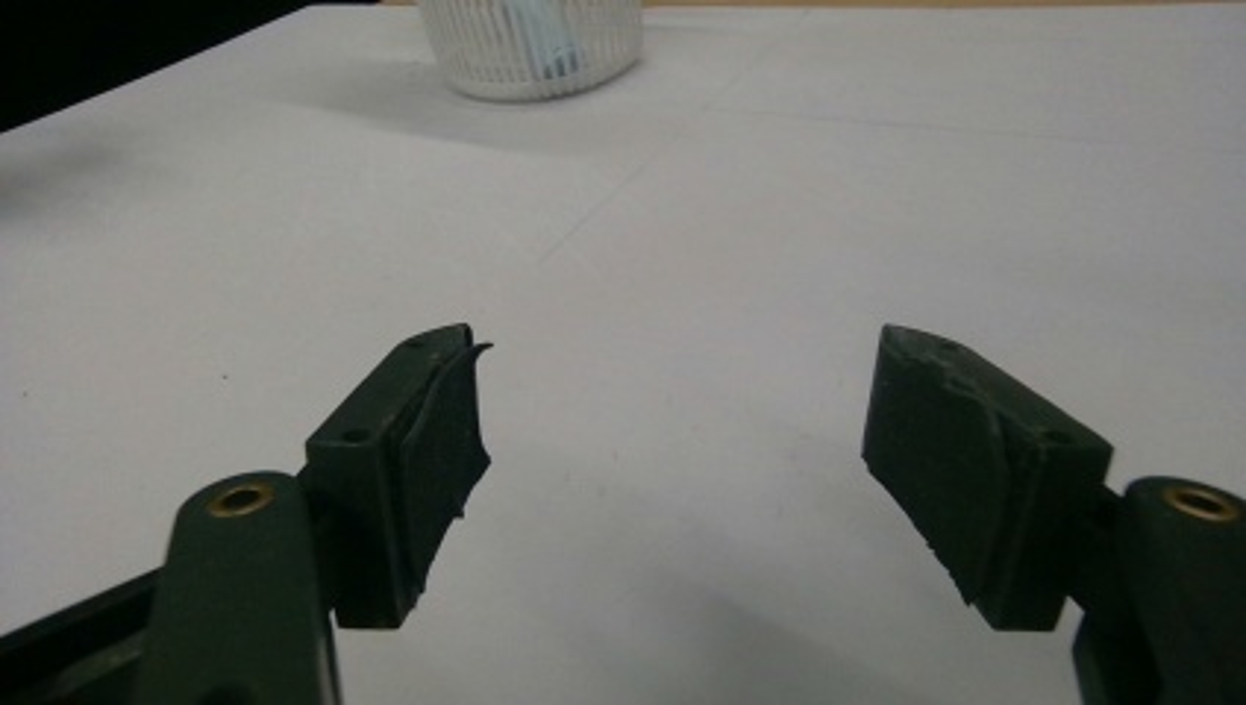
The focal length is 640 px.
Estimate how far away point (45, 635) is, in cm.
6.0
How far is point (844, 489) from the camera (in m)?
0.15
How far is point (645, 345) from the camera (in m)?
0.20
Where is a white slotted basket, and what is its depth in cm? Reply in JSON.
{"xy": [521, 51], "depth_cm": 32.4}
